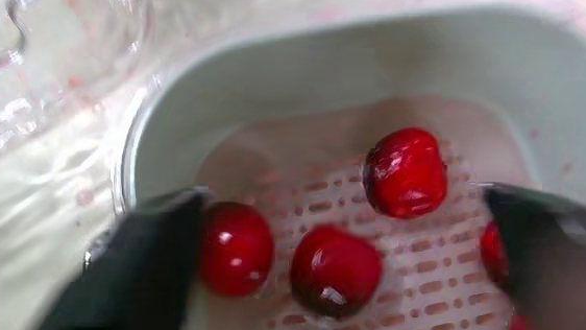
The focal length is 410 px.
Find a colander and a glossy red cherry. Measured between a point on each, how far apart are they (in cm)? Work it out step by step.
Colander: pixel (270, 122), depth: about 16.1 cm
Glossy red cherry: pixel (405, 169), depth: about 14.4 cm
Gap across the image: about 5.2 cm
Depth gap = 16.1 - 14.4 = 1.7 cm
Distance = sqrt(gap across the image^2 + depth gap^2) = sqrt(5.2^2 + 1.7^2) = 5.5 cm
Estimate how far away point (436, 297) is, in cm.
14.8
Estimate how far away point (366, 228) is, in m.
0.156
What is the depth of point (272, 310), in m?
0.147
